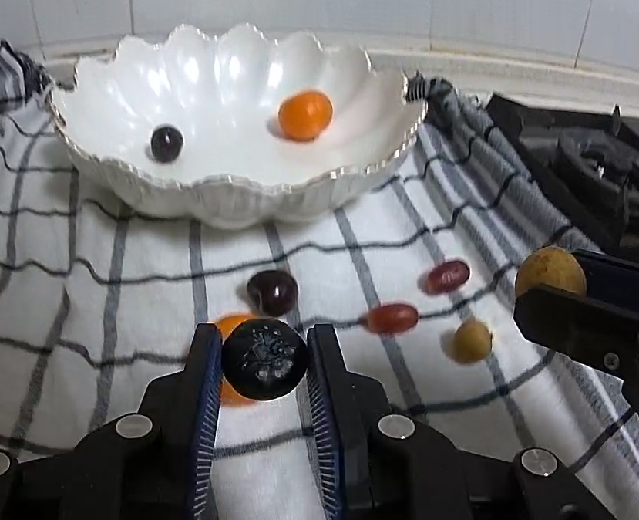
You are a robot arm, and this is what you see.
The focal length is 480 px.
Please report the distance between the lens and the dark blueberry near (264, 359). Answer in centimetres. 11.7
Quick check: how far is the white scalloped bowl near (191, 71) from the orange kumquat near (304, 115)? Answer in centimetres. 13.7
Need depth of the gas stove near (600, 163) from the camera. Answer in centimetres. 36.2
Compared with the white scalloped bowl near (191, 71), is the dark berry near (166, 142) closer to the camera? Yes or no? yes
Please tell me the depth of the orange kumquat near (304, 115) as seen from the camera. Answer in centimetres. 37.5
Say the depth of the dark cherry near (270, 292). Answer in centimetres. 25.6
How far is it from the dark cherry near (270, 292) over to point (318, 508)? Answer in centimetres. 11.7
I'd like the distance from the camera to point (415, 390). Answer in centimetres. 24.3
